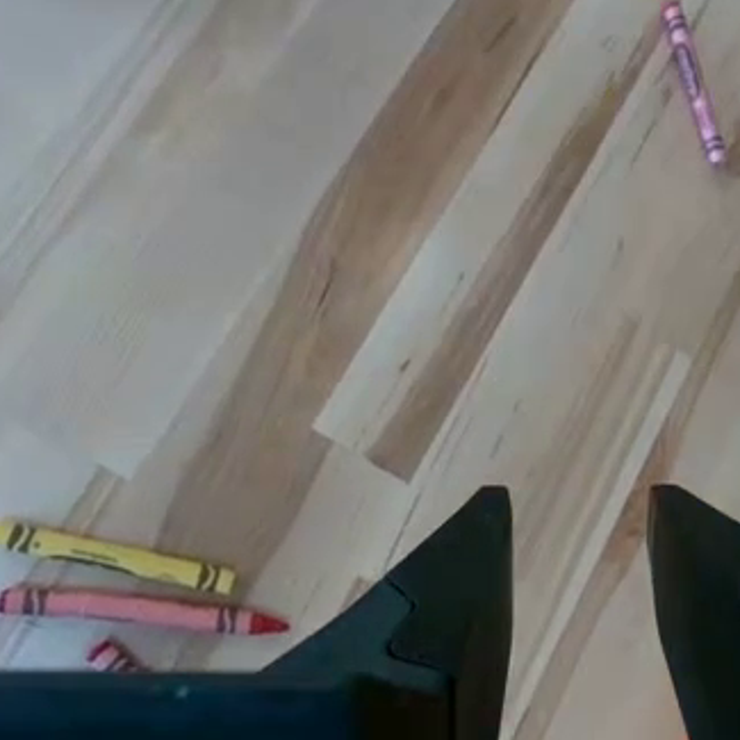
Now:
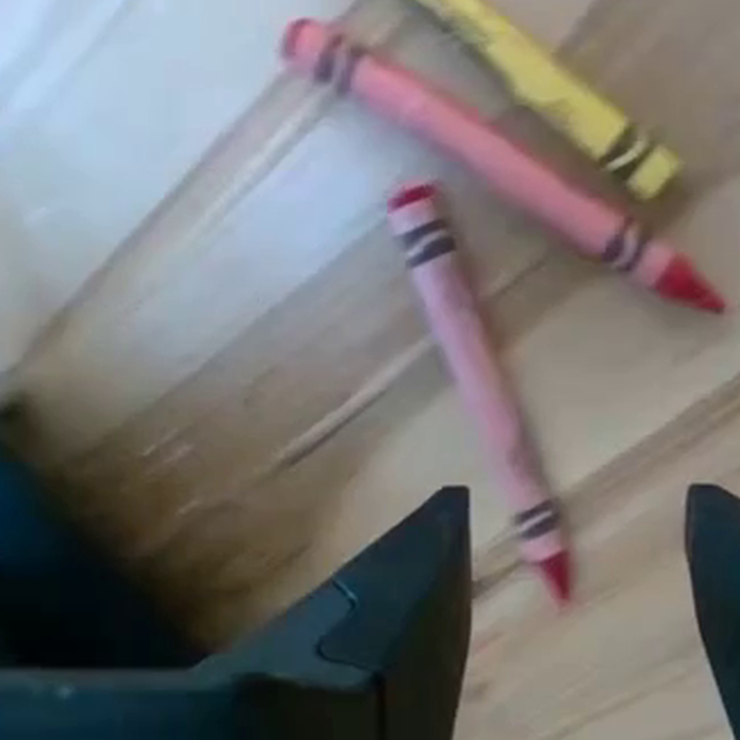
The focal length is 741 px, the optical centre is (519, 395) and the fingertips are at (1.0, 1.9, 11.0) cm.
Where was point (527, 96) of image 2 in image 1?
[146, 575]
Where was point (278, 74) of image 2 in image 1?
out of view
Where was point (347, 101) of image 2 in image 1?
[44, 617]
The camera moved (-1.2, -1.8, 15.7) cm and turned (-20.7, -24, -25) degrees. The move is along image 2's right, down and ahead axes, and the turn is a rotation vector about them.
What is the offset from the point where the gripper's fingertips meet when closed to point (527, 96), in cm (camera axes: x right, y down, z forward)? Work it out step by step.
Same point in image 1: (146, 575)
Lens distortion: small
Corrected for the turn = (146, 575) rotated by (20.7, 24, 25) degrees = (496, 210)
Disparity in y = 210 - 96 = 114 px
Pixels from centre = 210 - 395 = -185 px
Depth = (focal length * move down - pixels from centre * move ahead) / disparity = (741 * (-1.8) - (-185) * 15.7) / 114 = (-1333.8 - (-2904.5)) / 114 = 1570.7 / 114 = 13.8 cm
Right of the camera = (x - centre x) * depth / focal length = (527 - 519) * 13.8 / 741 = 0.1 cm
Down from the camera = (y - centre y) * depth / focal length = (96 - 395) * 13.8 / 741 = -5.6 cm
Offset = (right, down, depth) - fingertips = (0.1, -5.6, 13.8) - (1.0, 1.9, 11.0) = (-0.9, -7.5, 2.8) cm
If I closed now, would that point be between the fingertips? no
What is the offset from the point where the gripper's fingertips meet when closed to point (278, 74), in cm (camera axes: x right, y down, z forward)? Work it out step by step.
Same point in image 1: out of view, so can't triangulate
Estimated depth ~ 13.9 cm
Right of the camera = (x - centre x) * depth / focal length = (278 - 519) * 13.9 / 741 = -4.5 cm
Down from the camera = (y - centre y) * depth / focal length = (74 - 395) * 13.9 / 741 = -6.0 cm
Offset = (right, down, depth) - fingertips = (-4.5, -6.0, 13.9) - (1.0, 1.9, 11.0) = (-5.5, -7.9, 2.9) cm
If I closed now, would that point be between the fingertips? no
